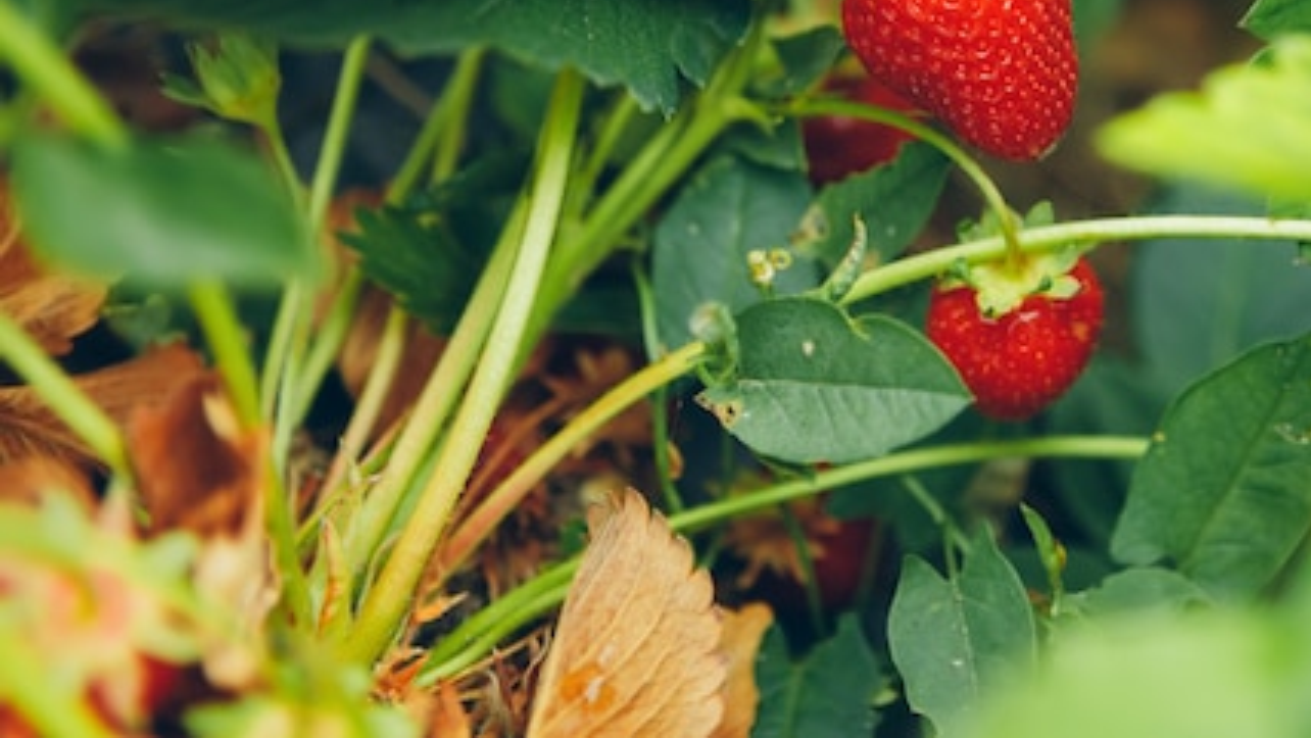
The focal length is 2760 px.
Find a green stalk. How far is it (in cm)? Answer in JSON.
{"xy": [748, 503], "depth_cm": 30.1}
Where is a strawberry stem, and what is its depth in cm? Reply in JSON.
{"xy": [1177, 228], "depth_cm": 27.9}
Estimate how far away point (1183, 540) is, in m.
0.30
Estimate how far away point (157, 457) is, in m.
0.23
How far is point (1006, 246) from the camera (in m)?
0.29
